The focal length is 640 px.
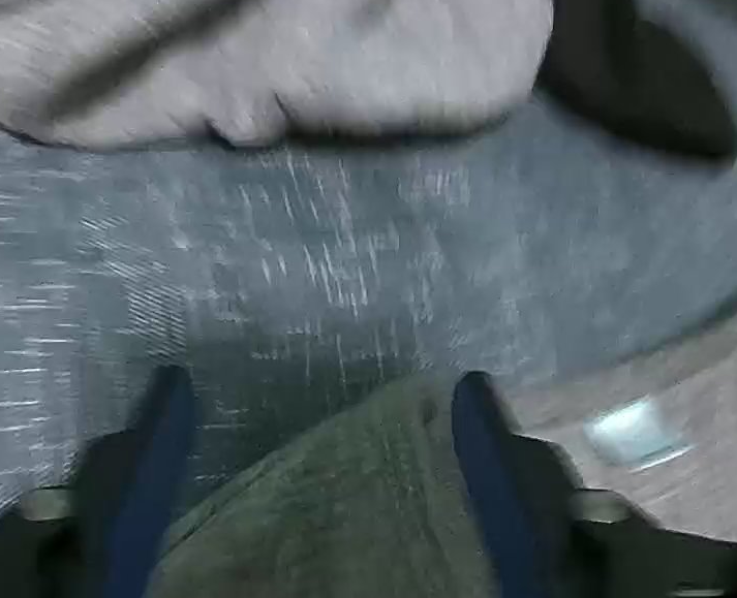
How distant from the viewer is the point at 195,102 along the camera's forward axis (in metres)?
0.167

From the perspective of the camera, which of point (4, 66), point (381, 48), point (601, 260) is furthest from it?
point (601, 260)

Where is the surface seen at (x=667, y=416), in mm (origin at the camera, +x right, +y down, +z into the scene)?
(96, 40, 188)

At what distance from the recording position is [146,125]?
0.555ft

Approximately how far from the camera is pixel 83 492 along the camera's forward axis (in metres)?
0.081

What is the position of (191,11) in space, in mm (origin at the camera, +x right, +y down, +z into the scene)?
(-49, -79, 159)

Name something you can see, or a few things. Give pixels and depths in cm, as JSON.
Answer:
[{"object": "grey ribbed knit shirt", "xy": [350, 542], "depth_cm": 14.7}]

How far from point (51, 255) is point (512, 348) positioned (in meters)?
0.132

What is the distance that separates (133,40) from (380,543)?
14.7cm

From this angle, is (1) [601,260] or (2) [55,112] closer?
(2) [55,112]

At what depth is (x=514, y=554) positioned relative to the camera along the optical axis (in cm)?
8.5

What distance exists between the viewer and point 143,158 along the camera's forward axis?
173 mm

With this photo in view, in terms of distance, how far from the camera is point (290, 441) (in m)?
0.155

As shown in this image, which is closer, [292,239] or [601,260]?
[292,239]

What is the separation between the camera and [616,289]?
0.203 metres

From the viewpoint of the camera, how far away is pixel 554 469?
92 mm

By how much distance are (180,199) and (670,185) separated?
0.185 metres
